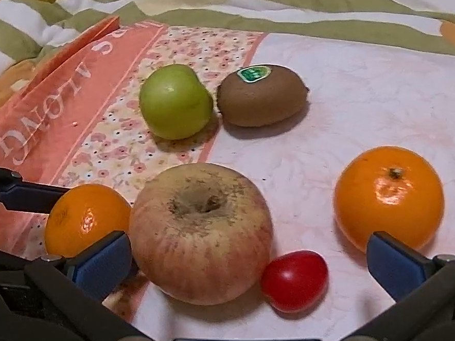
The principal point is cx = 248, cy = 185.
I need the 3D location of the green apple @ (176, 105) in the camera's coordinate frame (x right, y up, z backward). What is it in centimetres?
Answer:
(-4.7, 2.8, -25.3)
